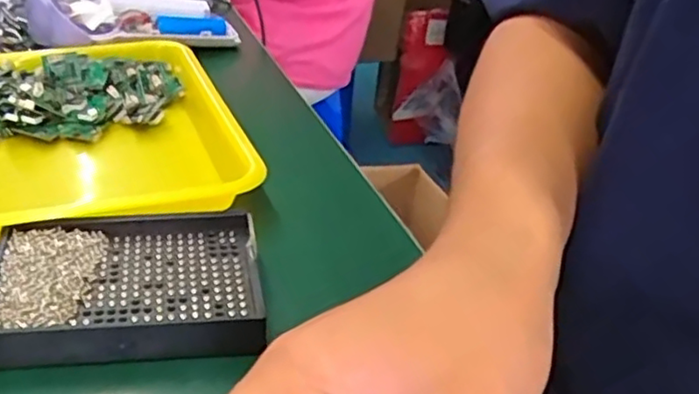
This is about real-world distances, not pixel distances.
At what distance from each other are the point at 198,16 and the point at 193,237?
32.9 centimetres

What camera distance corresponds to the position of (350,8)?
1069 mm

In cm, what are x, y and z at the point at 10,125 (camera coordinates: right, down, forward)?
(-24.2, -5.2, 43.1)

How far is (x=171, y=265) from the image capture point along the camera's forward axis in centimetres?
33.1

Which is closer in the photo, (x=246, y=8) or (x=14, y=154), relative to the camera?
(x=14, y=154)

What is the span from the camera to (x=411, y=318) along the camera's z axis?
0.201 m

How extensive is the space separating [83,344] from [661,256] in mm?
247

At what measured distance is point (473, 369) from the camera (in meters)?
0.192

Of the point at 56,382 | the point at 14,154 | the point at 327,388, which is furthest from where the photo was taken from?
the point at 14,154

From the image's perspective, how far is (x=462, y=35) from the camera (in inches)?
64.53

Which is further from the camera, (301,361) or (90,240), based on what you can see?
(90,240)

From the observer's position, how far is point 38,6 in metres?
0.544

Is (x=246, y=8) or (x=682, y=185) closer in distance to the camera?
(x=682, y=185)

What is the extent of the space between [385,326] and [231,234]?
17.9 centimetres

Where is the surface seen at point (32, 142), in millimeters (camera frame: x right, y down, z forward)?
(-225, -39, 431)

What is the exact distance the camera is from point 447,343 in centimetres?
19.6

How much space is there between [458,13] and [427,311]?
149.3 cm

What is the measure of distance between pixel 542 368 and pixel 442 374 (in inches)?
1.34

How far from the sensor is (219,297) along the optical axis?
317 mm

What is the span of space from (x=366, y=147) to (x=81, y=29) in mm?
1328

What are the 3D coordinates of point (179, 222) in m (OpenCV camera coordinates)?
(-0.098, 0.015, 0.357)

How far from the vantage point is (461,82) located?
1699 millimetres

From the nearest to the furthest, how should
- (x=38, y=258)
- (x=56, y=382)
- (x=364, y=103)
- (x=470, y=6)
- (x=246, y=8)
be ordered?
(x=56, y=382)
(x=38, y=258)
(x=246, y=8)
(x=470, y=6)
(x=364, y=103)
